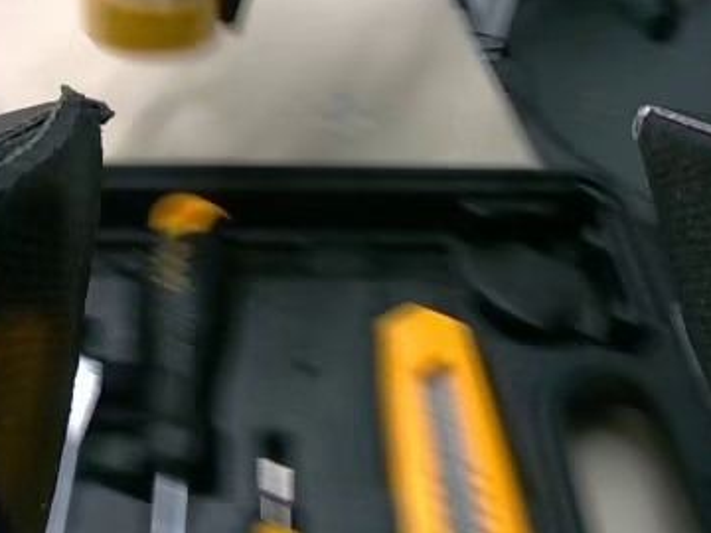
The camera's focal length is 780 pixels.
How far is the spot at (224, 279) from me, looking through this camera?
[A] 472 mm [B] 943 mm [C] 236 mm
[C]
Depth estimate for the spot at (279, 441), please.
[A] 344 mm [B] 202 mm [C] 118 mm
[B]
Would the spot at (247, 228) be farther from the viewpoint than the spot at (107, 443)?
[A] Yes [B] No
[A]
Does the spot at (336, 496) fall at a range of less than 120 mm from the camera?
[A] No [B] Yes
[A]
